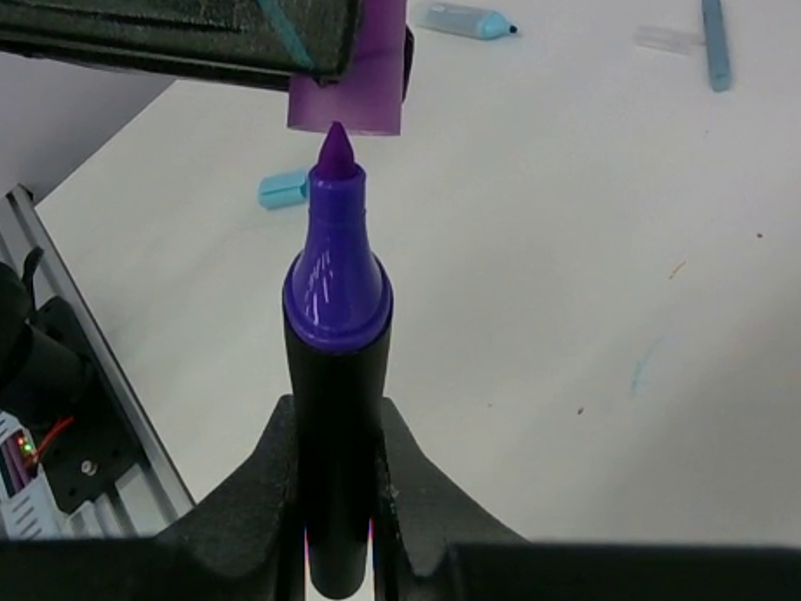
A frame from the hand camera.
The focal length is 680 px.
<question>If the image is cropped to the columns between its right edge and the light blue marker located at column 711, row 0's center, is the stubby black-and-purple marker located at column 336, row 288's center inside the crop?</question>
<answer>no</answer>
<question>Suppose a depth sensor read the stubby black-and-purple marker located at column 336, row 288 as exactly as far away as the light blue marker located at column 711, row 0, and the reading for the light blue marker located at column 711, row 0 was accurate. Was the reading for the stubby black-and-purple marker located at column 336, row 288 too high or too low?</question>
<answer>too high</answer>
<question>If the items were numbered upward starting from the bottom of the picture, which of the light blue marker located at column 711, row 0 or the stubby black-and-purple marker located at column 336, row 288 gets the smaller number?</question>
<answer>the stubby black-and-purple marker</answer>
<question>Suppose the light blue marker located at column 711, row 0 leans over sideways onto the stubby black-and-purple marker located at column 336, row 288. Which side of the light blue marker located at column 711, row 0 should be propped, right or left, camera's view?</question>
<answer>left</answer>
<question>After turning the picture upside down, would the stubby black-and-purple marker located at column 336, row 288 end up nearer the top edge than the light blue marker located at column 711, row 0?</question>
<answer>yes</answer>
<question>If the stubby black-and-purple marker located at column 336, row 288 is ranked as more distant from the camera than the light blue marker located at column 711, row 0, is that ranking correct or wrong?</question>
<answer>wrong</answer>
